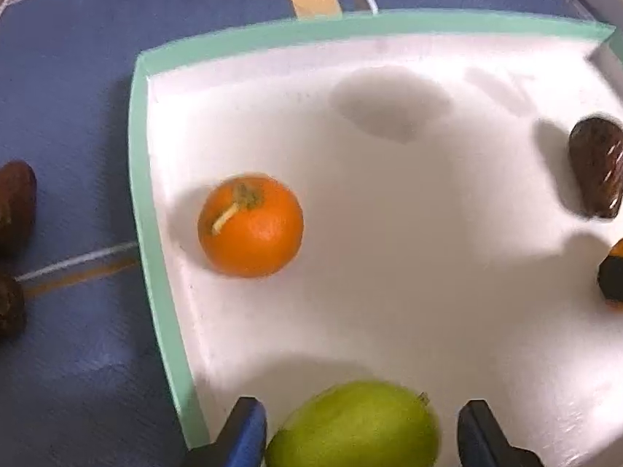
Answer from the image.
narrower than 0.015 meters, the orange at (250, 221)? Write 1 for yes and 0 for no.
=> 0
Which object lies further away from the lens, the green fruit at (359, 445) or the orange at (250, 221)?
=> the orange
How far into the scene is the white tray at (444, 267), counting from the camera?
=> approx. 173 millimeters
